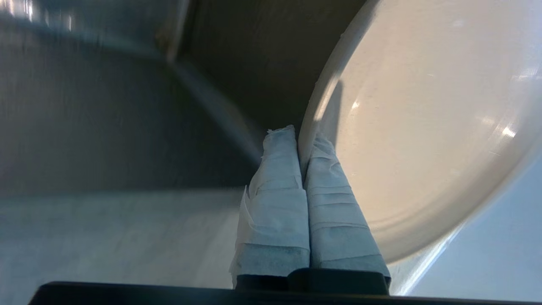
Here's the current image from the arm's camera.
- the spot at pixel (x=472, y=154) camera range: 21 centimetres
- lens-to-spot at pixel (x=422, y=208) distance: 22 centimetres
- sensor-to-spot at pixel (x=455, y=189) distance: 22 centimetres
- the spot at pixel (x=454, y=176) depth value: 22 centimetres
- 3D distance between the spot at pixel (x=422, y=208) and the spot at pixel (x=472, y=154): 6 centimetres
